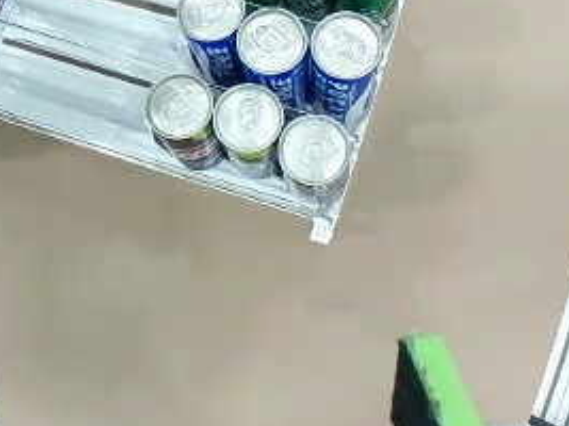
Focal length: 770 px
(1) How much is the distance from point <469, 92> to point <448, 128>?
1) 1.1 cm
2) 1.7 cm
3) 4.0 cm
4) 2.6 cm
Solution: 3
(2) Depth estimate for point <175, 243>, please.
1) 140.2 cm
2) 66.7 cm
Solution: 2
(3) Point <508, 37> — depth?
1) 105.4 cm
2) 68.0 cm
Solution: 2
(4) How far is point <175, 243> to point <508, 37>?
1) 17.0 cm
2) 35.7 cm
3) 74.8 cm
Solution: 2
(5) Is the camera more than 32 cm away from point <448, 128>?
1) Yes
2) No
Solution: 1
(6) distance from camera to point <156, 73>?
1) 42.3 cm
2) 26.2 cm
3) 68.3 cm
Solution: 3
(7) What's the distance to point <469, 92> from the camera position?
1) 31.7 cm
2) 67.5 cm
Solution: 2
